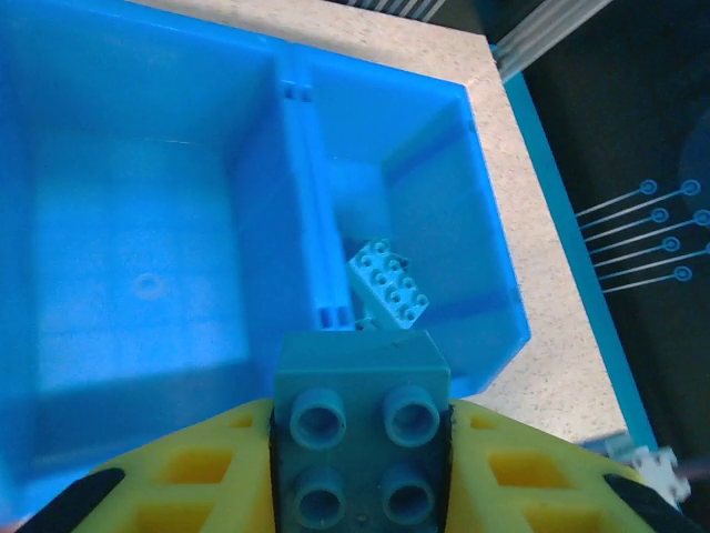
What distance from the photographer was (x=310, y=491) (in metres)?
0.08

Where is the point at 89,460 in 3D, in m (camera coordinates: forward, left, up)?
(0.241, 0.150, -0.110)

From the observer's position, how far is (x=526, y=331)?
0.30 meters

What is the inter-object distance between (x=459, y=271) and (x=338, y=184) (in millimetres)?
132

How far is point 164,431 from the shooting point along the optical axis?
0.877 ft

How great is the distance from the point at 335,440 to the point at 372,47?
1.577 feet

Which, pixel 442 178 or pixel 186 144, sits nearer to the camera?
pixel 186 144

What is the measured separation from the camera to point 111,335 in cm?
26.8

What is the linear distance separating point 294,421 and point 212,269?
255mm

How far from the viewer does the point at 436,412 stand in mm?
76

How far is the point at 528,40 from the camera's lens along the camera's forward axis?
601mm

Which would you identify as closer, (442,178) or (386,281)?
(386,281)

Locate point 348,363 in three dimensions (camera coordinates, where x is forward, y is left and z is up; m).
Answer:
(0.079, 0.001, -0.018)

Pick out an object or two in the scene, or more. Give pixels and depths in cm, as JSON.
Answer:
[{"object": "matching brick", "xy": [391, 287], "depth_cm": 30.5}, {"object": "tray", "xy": [133, 67], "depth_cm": 24.7}, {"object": "light-blue brick", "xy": [361, 444], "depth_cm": 7.9}]

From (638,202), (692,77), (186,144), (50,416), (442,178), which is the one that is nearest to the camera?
(50,416)

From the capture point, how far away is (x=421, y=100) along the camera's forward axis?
13.05 inches

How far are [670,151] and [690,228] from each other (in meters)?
0.09

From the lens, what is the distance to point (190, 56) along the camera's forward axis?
24.5 centimetres
